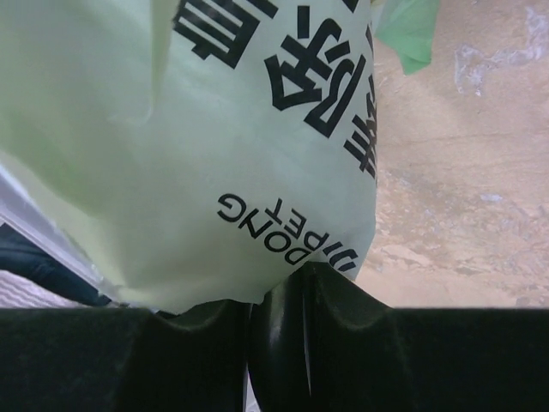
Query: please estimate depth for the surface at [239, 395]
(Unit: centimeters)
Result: Maybe 9.5 centimeters.
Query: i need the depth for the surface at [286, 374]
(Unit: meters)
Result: Roughly 0.095 meters from the viewpoint.
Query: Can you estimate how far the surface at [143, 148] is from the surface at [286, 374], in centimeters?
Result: I get 7.2 centimeters.
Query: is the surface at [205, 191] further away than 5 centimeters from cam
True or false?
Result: true
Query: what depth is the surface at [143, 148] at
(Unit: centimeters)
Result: It's 6.4 centimeters away.
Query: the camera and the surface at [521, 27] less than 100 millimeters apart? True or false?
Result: false
